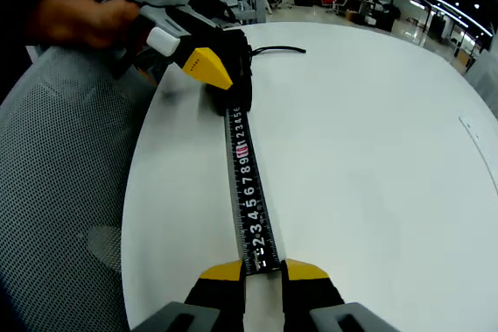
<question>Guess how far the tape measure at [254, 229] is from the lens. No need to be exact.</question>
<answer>13 cm</answer>
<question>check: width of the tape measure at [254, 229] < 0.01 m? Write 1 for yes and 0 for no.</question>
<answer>0</answer>
